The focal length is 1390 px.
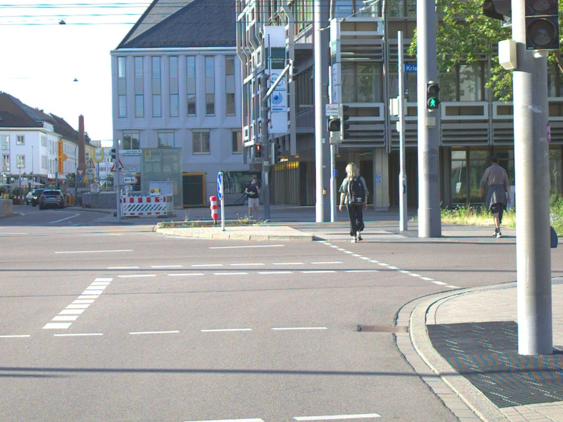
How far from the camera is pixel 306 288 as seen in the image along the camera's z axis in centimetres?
1843

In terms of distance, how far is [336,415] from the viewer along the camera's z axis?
8941 mm

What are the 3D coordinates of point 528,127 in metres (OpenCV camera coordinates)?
(11.96, -4.02, 67.64)

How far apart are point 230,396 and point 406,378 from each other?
1667 mm

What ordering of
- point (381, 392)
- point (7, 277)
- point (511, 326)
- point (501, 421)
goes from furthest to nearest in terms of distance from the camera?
point (7, 277) → point (511, 326) → point (381, 392) → point (501, 421)

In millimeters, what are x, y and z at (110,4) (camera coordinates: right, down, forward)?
(-4196, -5037, 34040)

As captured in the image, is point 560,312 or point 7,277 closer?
point 560,312

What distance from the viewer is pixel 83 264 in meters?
23.1

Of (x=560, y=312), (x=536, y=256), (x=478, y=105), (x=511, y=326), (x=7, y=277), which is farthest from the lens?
(x=478, y=105)

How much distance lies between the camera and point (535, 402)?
30.2ft

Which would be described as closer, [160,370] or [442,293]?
[160,370]

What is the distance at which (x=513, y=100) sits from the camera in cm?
6643

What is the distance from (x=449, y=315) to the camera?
48.7ft

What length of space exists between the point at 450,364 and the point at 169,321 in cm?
407

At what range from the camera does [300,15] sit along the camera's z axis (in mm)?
66695

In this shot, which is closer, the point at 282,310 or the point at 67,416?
the point at 67,416

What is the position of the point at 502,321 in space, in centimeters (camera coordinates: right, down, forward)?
(224, 111, 1414)

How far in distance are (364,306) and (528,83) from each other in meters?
59.2

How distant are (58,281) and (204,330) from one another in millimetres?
6676

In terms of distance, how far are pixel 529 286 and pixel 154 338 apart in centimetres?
738

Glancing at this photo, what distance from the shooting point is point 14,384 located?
33.0 ft

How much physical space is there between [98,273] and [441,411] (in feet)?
41.8

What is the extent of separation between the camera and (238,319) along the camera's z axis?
569 inches
